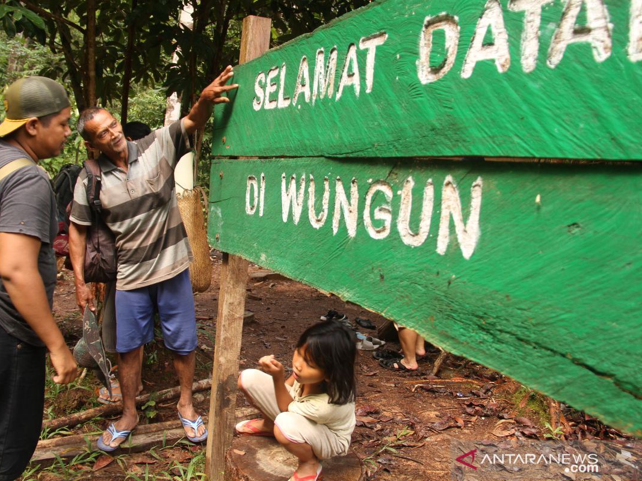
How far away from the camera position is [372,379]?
4.44m

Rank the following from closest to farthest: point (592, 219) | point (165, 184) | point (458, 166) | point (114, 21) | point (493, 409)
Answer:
point (592, 219) → point (458, 166) → point (165, 184) → point (493, 409) → point (114, 21)

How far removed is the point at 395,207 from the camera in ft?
3.99

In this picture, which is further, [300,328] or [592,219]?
[300,328]

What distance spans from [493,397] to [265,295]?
3.72 meters

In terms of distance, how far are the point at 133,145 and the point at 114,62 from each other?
2723mm

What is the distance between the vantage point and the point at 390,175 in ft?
4.07

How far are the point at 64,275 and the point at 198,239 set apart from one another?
4666 millimetres

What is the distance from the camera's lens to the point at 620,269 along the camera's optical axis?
0.79 m

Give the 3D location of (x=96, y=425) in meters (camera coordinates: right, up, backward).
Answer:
(-1.38, -1.14, -3.28)

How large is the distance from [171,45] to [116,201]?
2.10 meters

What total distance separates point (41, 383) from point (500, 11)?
2014 mm

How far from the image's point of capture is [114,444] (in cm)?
293

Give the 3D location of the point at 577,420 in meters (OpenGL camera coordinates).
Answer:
(1.66, -1.17, -3.47)

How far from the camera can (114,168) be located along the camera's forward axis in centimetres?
277

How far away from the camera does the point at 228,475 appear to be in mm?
2432

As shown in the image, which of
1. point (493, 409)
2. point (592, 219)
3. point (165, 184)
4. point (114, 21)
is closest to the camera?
point (592, 219)

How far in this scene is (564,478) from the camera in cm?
289

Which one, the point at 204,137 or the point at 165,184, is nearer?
the point at 165,184

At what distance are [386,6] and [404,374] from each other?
149 inches

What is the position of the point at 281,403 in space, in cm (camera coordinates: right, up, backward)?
(-18, -72, -237)

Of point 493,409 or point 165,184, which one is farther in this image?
point 493,409

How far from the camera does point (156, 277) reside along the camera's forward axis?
2852 millimetres
